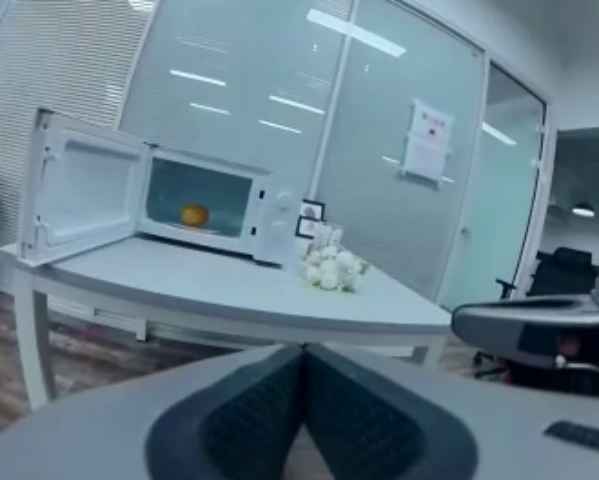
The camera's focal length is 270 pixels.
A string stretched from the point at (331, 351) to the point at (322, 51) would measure 163.1 cm.
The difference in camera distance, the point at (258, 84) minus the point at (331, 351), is 117.9 cm.
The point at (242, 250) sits 74.6 cm from the camera.
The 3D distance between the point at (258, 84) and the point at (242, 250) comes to 99.2 cm.
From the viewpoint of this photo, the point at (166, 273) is 51.5 cm away.
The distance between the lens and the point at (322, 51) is 131.4 cm.
